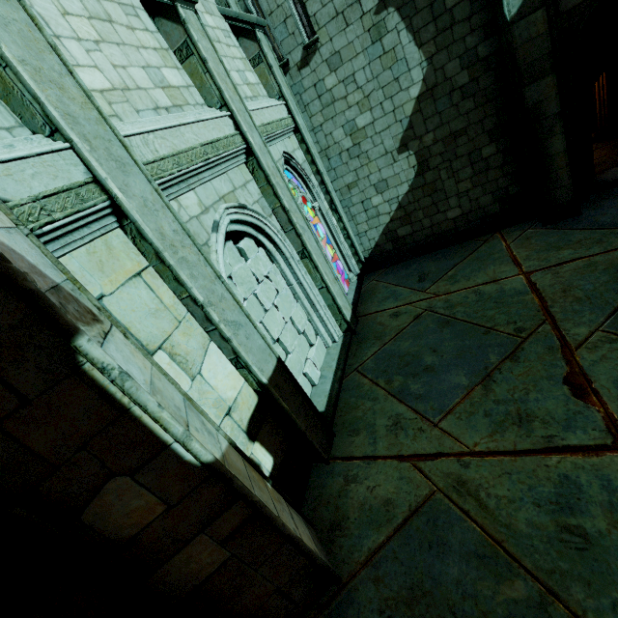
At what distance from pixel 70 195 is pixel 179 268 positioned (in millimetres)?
1144

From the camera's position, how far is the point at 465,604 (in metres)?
3.13

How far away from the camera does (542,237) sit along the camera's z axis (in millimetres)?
7332

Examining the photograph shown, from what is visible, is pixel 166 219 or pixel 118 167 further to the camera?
pixel 166 219

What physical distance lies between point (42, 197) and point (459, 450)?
219 inches

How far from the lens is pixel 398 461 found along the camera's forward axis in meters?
4.66

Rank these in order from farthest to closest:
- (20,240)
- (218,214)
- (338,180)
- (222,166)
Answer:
(338,180) → (222,166) → (218,214) → (20,240)

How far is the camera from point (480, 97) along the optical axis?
734 cm

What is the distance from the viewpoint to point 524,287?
6.29 metres

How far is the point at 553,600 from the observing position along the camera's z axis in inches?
113

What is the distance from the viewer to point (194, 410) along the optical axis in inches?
127

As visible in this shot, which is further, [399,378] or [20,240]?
[399,378]

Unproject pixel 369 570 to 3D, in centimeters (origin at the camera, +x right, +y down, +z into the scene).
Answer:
(73, 317, 375)

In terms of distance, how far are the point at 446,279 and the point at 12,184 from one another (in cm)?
794

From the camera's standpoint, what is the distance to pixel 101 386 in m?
2.21

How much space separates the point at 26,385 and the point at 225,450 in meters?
1.85

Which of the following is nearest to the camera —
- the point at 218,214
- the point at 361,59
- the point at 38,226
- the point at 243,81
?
the point at 38,226

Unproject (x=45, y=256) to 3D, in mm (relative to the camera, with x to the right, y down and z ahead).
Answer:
(-2109, -422, 2477)

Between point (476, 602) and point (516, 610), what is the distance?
341 millimetres

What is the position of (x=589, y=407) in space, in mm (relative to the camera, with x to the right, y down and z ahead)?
(3638, 1271, 4008)

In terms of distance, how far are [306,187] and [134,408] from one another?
779cm

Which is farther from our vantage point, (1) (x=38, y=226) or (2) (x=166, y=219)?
(2) (x=166, y=219)

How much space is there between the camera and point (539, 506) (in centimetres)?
346
